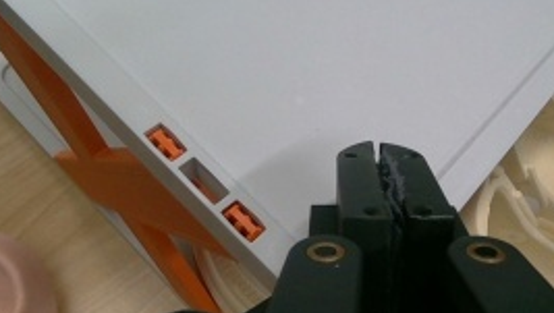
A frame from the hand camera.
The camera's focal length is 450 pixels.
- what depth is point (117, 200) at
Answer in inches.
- approximately 7.6 in
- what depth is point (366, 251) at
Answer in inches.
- approximately 3.0 in
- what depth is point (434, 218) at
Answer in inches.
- approximately 2.9 in
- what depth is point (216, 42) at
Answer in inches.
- approximately 5.1 in
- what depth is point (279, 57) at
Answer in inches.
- approximately 5.1 in
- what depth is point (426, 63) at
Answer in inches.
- approximately 5.3 in
